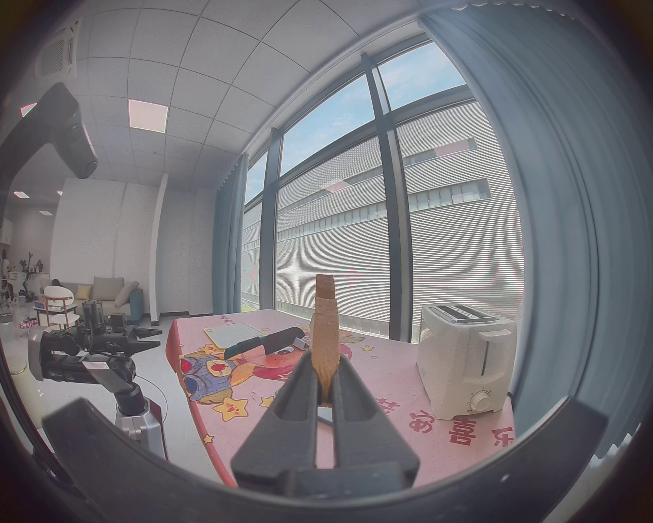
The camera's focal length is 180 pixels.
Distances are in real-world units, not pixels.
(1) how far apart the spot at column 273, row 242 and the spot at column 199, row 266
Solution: 8.1 feet.
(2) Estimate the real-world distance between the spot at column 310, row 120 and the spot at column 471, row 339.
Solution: 7.4 feet.
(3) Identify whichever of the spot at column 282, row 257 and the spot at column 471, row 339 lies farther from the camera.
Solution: The spot at column 282, row 257.
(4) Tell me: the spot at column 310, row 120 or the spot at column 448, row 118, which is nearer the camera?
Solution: The spot at column 448, row 118.
